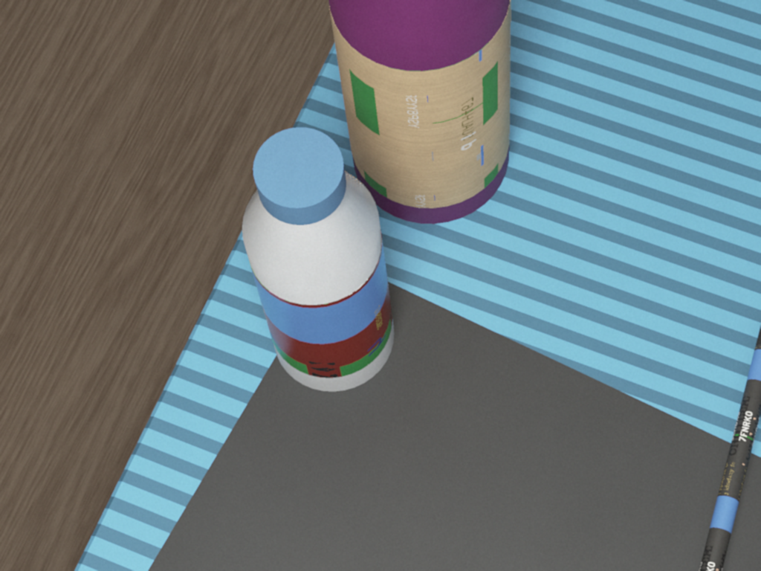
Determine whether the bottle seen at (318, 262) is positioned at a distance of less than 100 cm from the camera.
Yes.
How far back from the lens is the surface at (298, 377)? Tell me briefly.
The surface at (298, 377) sits about 74 cm away.
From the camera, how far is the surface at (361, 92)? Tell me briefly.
It's roughly 69 cm from the lens.
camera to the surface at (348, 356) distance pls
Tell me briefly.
Depth: 71 cm.
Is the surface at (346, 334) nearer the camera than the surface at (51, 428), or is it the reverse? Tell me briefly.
The surface at (346, 334) is nearer.
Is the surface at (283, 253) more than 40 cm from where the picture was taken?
Yes.
